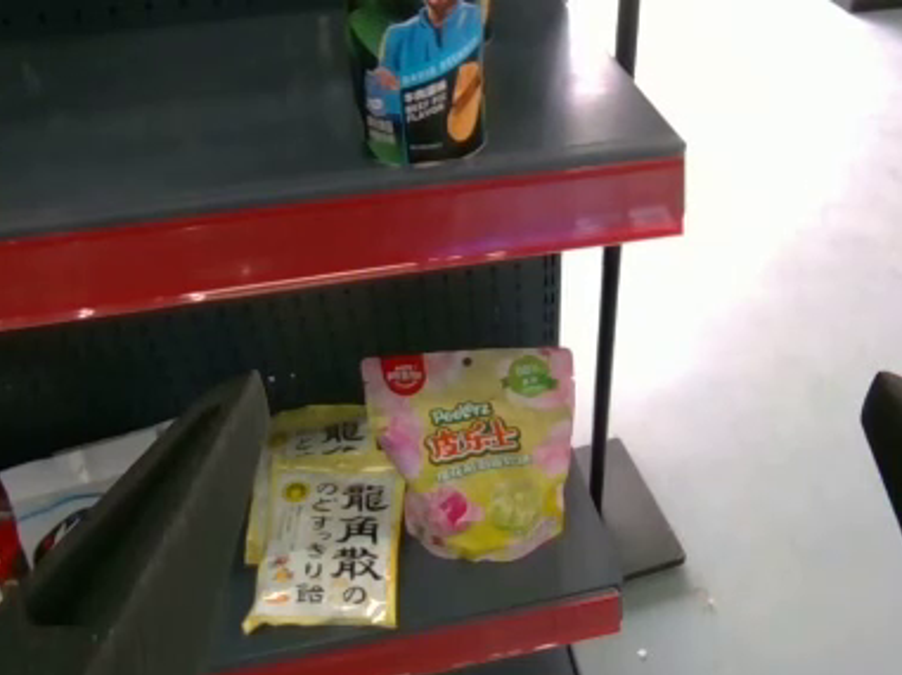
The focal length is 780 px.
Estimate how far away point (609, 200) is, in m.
0.41
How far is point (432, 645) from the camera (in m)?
0.70
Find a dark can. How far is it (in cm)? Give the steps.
Pixel: (417, 36)
Edges: (353, 82), (484, 82)
Size in pixels = 484 − 353 = 131 px
Actual size ≈ 6.3 cm
Distance = focal length × actual size / size in pixels = 780 × 6.3 / 131 = 37.5 cm
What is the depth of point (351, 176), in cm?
38.7
